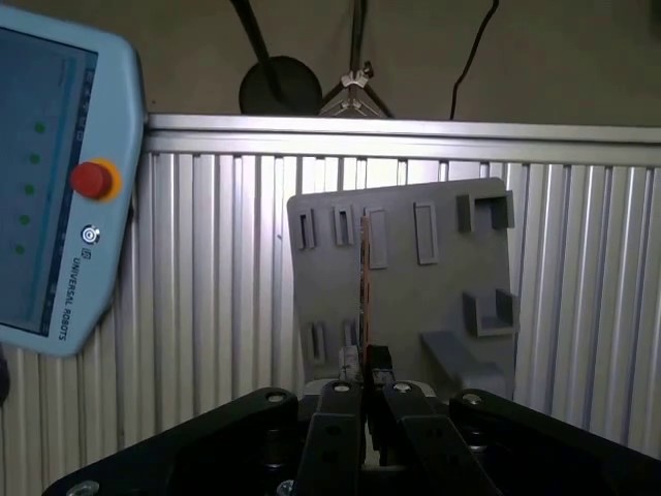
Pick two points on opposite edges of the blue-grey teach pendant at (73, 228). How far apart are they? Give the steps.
Actual span ≈ 29.0 cm
Opposite edges: (73, 24), (73, 353)
Span in pixels = 353 − 24 = 329 px
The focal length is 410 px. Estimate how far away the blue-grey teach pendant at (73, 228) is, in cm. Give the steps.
Distance = focal length × actual span / span in pixels = 410 × 29.0 / 329 = 36.1 cm
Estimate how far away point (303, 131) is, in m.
0.389
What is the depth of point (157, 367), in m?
0.413
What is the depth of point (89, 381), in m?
0.411
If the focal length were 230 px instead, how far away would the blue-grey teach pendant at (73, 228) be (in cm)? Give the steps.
Distance = focal length × actual span / span in pixels = 230 × 29.0 / 329 = 20.3 cm
